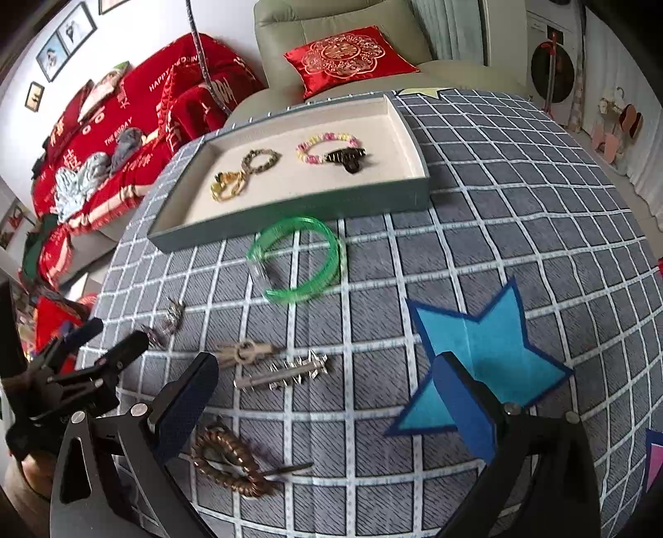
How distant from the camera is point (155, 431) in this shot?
0.06m

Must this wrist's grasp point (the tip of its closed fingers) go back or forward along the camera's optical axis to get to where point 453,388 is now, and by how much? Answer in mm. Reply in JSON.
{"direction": "back", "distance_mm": 44}

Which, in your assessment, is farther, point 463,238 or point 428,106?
point 428,106

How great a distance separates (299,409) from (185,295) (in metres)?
0.15

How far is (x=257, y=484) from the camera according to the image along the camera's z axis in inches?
4.54

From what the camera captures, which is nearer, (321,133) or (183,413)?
(183,413)

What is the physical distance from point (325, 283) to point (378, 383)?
3.12 inches

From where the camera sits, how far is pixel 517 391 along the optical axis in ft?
0.37

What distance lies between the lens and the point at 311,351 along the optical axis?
0.535 feet

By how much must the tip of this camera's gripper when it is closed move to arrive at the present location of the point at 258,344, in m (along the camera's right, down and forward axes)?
(-0.046, 0.006, 0.038)

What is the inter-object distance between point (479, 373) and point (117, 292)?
40.2 centimetres

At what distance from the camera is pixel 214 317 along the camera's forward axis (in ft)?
0.65

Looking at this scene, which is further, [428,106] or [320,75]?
[320,75]

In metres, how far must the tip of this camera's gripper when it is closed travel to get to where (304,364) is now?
0.03

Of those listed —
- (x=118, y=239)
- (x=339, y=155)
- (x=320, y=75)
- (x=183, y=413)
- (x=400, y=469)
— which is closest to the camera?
(x=183, y=413)

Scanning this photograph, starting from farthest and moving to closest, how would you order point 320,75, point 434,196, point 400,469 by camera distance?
point 320,75 > point 434,196 > point 400,469

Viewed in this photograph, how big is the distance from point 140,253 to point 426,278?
35.1 centimetres

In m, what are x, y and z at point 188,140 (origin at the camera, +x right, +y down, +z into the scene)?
(-0.510, -0.533, 0.749)

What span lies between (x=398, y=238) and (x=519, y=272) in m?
0.10

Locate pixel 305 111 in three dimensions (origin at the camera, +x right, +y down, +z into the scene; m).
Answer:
(-0.027, -0.242, 0.302)

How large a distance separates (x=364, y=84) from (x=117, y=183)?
116.4cm

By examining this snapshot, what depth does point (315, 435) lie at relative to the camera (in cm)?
13.5

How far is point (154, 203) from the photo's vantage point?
34.0cm

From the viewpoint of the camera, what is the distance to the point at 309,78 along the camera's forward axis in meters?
0.68

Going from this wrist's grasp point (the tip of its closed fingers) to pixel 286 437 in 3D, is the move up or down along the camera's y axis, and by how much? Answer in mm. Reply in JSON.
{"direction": "down", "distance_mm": 61}

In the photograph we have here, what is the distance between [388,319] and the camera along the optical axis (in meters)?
0.16

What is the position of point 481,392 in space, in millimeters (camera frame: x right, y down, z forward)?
(56, 39, 72)
